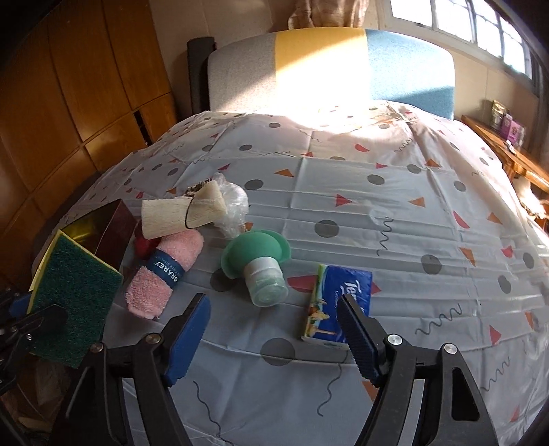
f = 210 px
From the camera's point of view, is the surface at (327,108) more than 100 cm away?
no
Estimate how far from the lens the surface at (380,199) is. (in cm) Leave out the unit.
28.0
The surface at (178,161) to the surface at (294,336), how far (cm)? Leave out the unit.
48.0
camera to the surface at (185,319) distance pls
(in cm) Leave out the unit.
8.5
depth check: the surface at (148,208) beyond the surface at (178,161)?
no
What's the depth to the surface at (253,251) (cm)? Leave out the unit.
20.5
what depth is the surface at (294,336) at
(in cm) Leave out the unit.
17.8
